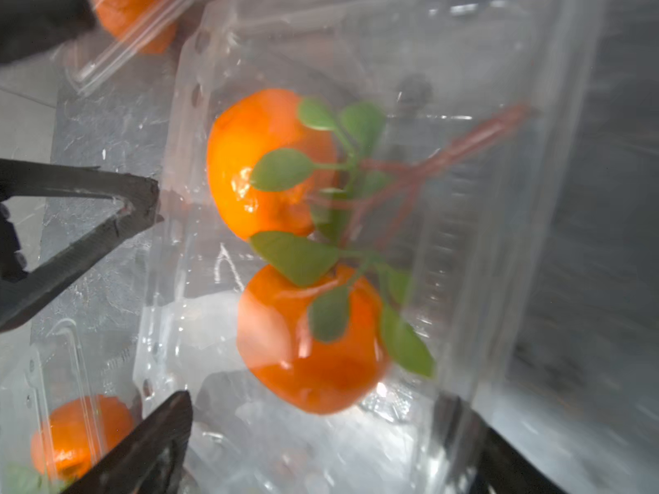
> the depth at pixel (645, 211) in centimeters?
9.8 cm
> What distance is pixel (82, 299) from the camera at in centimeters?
29.0 cm
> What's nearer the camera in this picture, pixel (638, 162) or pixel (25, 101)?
Pixel (638, 162)
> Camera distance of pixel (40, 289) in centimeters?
10.2 cm
